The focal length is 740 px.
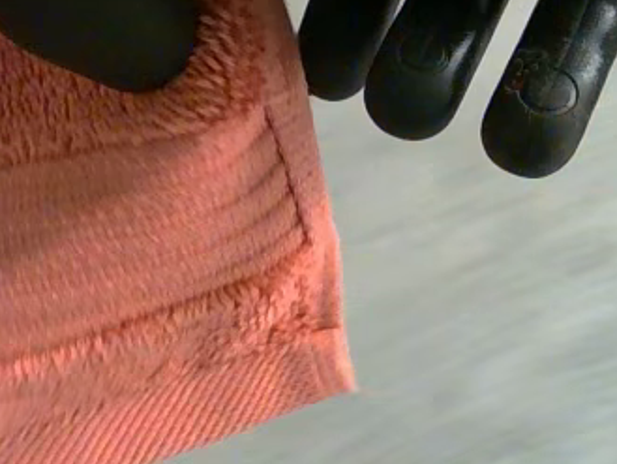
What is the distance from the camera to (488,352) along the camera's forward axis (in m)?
0.561

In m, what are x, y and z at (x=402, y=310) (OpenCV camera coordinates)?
(0.067, 0.055, 0.538)

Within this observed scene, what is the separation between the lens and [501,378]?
1.867ft

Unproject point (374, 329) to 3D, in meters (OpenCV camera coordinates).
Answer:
(0.047, 0.068, 0.536)

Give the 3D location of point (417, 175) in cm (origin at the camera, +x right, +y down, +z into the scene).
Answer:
(7.5, -3.9, 51.1)

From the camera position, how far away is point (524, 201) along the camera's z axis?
0.529 metres

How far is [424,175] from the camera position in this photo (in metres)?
0.512

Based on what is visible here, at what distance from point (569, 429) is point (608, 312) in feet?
0.316

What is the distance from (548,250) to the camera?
542mm

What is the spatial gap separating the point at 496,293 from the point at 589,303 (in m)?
0.076

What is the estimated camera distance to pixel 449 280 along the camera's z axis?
21.13 inches

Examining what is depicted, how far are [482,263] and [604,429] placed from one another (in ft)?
0.577

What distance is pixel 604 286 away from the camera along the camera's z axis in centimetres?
55.9

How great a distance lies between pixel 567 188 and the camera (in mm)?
530

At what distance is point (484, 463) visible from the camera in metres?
0.578
